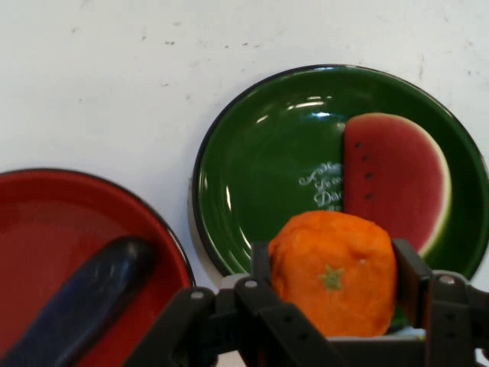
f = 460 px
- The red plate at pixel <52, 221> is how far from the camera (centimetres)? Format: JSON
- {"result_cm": 36.4}
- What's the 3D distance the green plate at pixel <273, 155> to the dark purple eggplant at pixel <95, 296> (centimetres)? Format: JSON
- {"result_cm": 18.0}
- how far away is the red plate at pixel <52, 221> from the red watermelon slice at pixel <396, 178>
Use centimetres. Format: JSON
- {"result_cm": 26.5}
